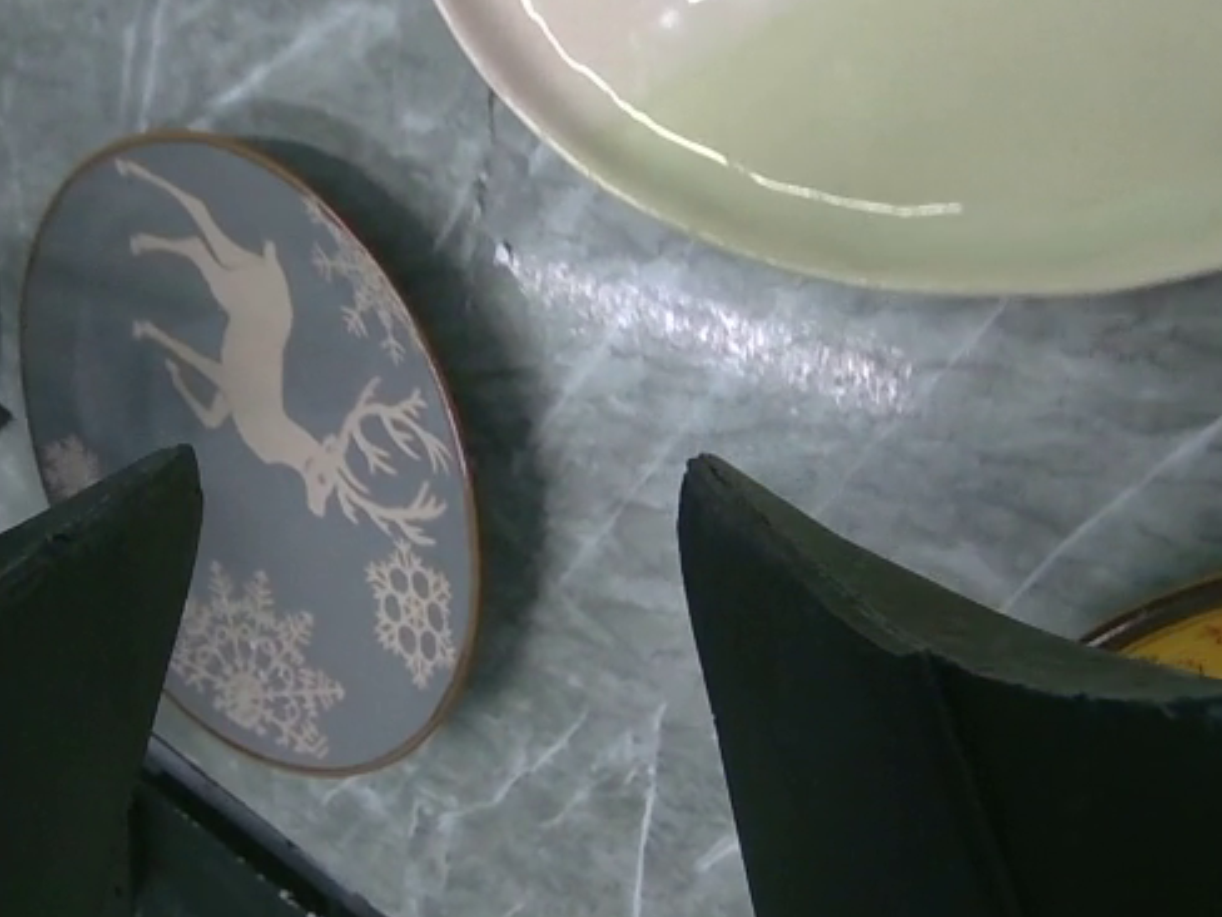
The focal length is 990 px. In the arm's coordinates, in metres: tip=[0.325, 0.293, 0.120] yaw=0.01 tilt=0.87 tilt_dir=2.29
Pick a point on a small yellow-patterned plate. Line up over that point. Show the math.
Small yellow-patterned plate: at (1195, 627)
Spot straight below the gripper: (717, 345)
Gap right in the image ≈ 0.097 m
Gap up in the image ≈ -0.034 m
Image right, in the arm's axes = (cos(yaw), sin(yaw)) = (cos(0.01), sin(0.01)) = (1.000, 0.010)
Image up, in the arm's axes = (-sin(yaw), cos(yaw)) = (-0.010, 1.000)
Move = gap right × image right + gap up × image up = 0.097 × (1.000, 0.010) + (-0.034) × (-0.010, 1.000) = (0.097, -0.033) m
New position = tip + move = (0.325, 0.293) + (0.097, -0.033) = (0.422, 0.260) m
Length of the move = √(0.097² + (-0.033)²) = 0.102 m
Lined up before the move (within 0.02 m)? 0.102 ≥ 0.02, so no
